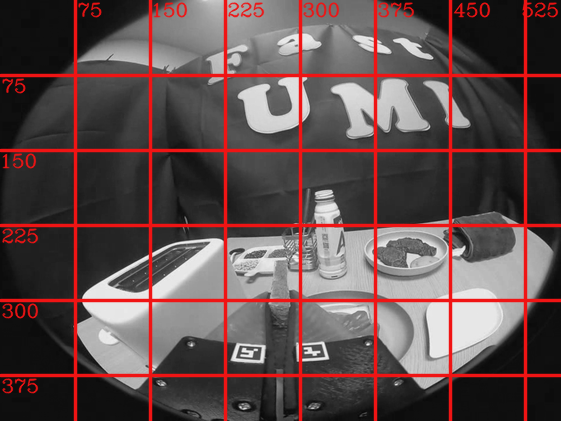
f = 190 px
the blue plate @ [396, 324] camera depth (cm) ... 18.5
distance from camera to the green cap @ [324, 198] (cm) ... 36.1
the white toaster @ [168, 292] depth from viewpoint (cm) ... 13.4
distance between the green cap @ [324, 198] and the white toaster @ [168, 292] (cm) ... 31.2
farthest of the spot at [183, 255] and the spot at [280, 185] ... spot at [280, 185]
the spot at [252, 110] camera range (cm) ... 73.3
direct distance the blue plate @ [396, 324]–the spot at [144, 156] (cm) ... 110.9
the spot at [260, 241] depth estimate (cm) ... 72.5
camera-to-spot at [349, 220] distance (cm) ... 71.1
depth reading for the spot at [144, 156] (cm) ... 72.8
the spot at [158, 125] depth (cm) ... 79.3
